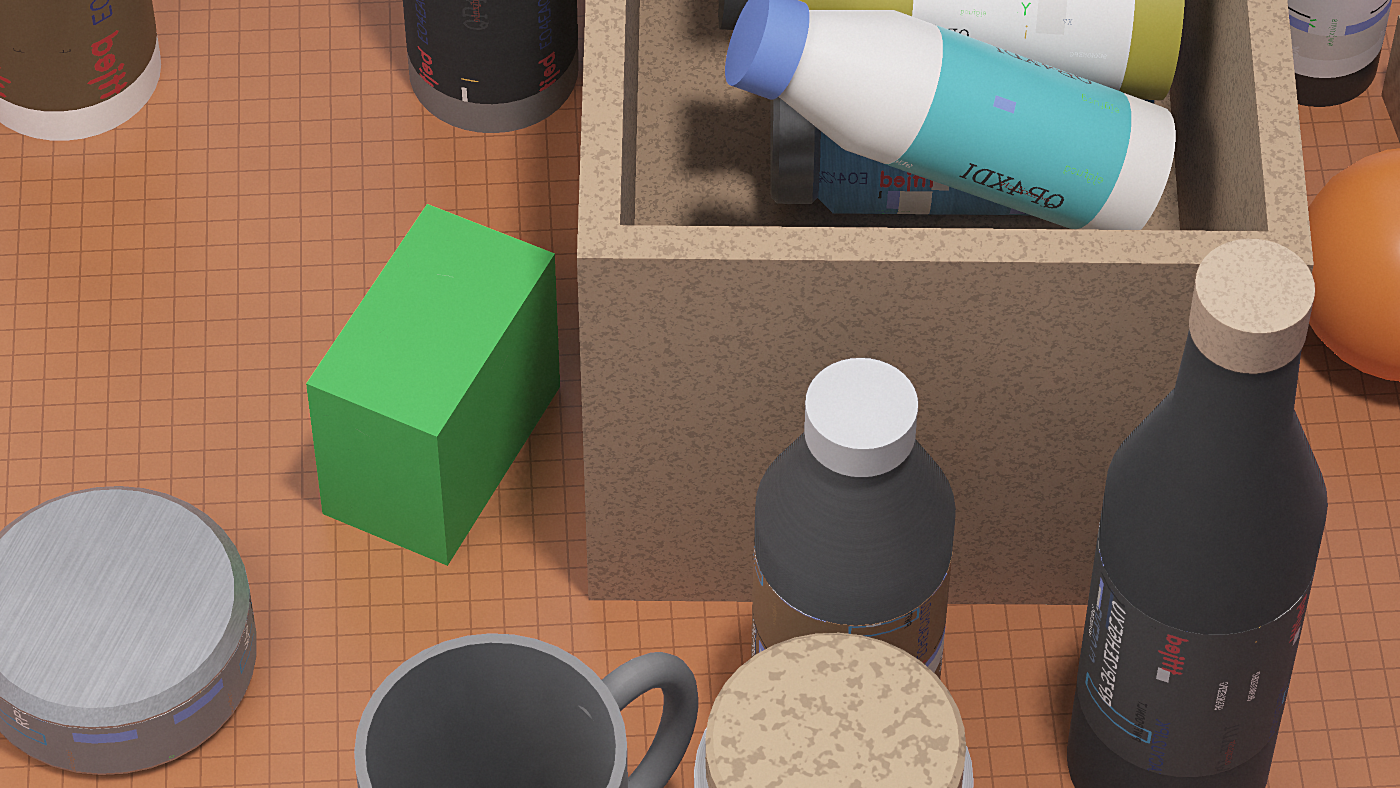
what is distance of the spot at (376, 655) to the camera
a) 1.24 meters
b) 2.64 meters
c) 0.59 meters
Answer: a
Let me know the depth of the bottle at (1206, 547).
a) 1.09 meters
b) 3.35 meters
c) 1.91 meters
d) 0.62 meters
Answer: a
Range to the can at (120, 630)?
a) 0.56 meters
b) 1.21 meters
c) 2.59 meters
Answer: b
